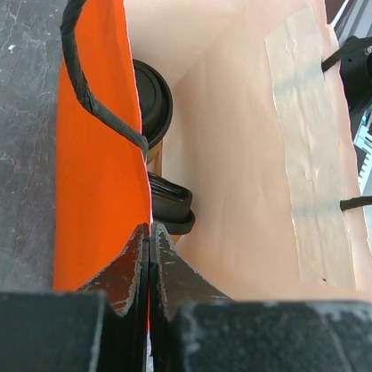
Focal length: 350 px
Query: How far are the spot at (57, 100) and the spot at (333, 123) from each other? Measure in centimeters.
Result: ~29.7cm
Query: Estimate depth: the spot at (341, 240). Measure in centimeters.
Result: ~19.9cm
Query: Depth order question: does the spot at (13, 77) come after the spot at (361, 19) going away from the camera? (yes/no)
Result: no
Query: Judging by depth only, is the spot at (344, 27) nearer to the viewer than the spot at (333, 123)? (yes/no)
Result: no
Query: What's the z-distance of the spot at (57, 100) from the camera? Measure in centimeters.
Result: ~38.3cm
Query: Find the real distance, not the image one, between the spot at (13, 77) and the spot at (361, 19). Measure in centimeters.
Result: ~55.3cm
Query: For this image, determine the depth of the spot at (309, 93). Measure in centimeters.
Result: ~21.5cm
